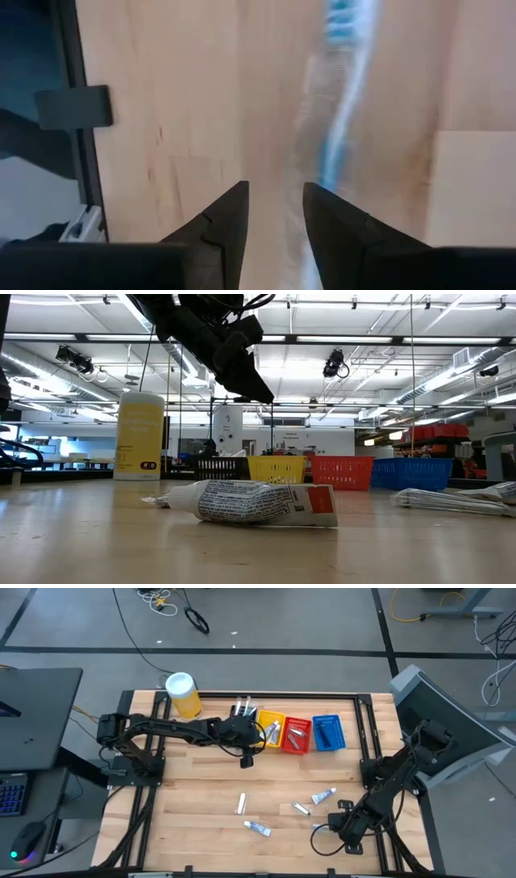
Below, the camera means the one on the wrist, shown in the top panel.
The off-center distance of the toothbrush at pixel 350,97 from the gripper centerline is 0.032 m right.
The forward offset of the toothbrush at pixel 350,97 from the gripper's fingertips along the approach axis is 0.022 m.
